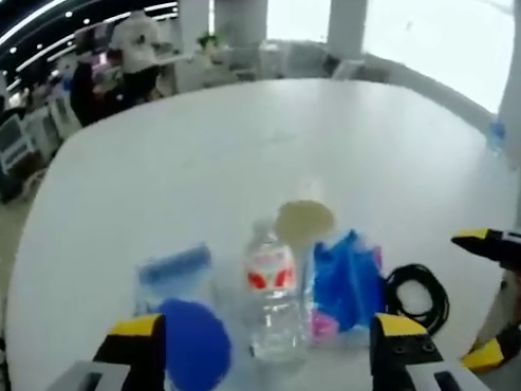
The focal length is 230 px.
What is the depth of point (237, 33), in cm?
358.2
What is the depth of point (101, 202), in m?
0.35
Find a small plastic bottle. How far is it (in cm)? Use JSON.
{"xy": [276, 323], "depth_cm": 22.8}
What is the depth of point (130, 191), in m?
0.37
